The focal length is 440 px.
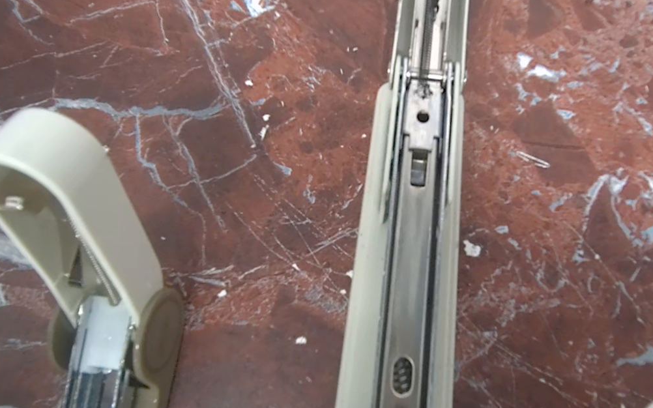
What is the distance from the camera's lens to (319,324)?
14.8 centimetres

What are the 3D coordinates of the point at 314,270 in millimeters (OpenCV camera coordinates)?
(-3, 22, 153)

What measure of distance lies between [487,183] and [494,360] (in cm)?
5.7

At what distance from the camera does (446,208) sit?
0.125m

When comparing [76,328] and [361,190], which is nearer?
[76,328]

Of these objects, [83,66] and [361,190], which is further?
[83,66]

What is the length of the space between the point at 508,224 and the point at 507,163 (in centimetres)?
2.1

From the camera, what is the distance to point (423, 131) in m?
0.130

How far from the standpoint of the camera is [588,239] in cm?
14.5

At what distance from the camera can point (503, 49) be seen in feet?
0.545

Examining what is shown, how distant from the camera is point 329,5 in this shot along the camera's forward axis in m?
0.179

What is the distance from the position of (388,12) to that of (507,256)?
0.101 metres

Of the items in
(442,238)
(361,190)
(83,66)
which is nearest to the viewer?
(442,238)

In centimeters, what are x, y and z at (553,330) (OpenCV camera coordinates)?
(7.6, 3.9, 13.9)

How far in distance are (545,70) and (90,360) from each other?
178 mm

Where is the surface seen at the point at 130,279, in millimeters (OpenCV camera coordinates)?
(-51, 18, 122)

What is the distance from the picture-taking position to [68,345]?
0.136 m

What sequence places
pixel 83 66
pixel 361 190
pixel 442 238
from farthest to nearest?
1. pixel 83 66
2. pixel 361 190
3. pixel 442 238

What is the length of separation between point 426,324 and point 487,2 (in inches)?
4.99

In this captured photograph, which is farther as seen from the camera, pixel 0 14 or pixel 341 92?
pixel 0 14

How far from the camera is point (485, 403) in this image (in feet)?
0.446

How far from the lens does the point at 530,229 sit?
0.485ft

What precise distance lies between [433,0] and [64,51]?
144mm
